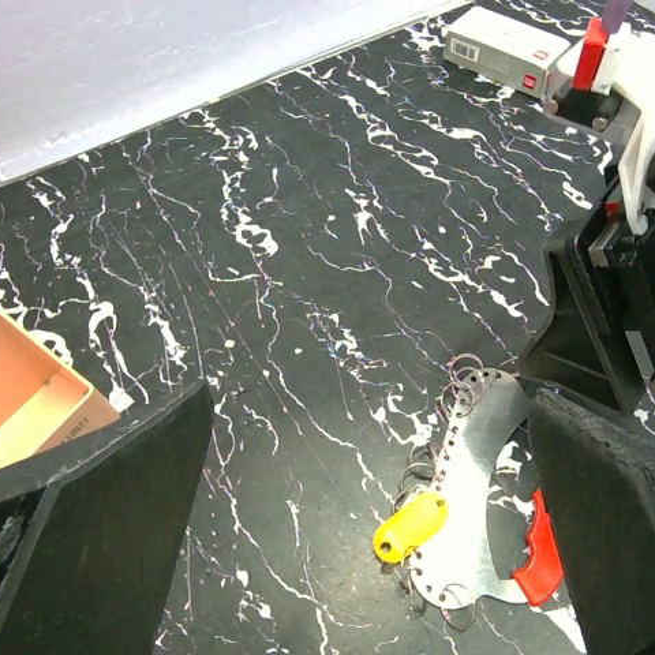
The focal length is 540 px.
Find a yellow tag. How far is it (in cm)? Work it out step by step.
Position in the image: (408, 528)
Opposite edges: (377, 553), (444, 500)
Apparent span = sqrt((444 - 377)^2 + (553 - 500)^2) = 85 px
Actual span: about 4.9 cm
Distance from the camera = focal length * actual span / apparent span = 540 * 4.9 / 85 = 31.1 cm
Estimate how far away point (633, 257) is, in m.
0.211
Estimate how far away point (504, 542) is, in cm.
30.7
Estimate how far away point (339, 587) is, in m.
0.295
